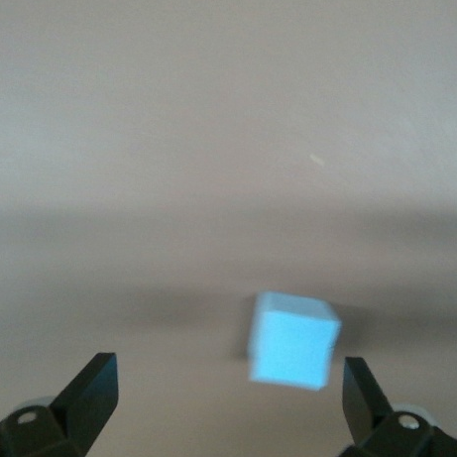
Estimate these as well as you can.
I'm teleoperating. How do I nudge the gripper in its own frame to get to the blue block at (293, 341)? Move 4.2 centimeters to the right, 3.8 centimeters down and 14.3 centimeters forward.
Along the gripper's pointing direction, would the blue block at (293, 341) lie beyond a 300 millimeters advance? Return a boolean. False
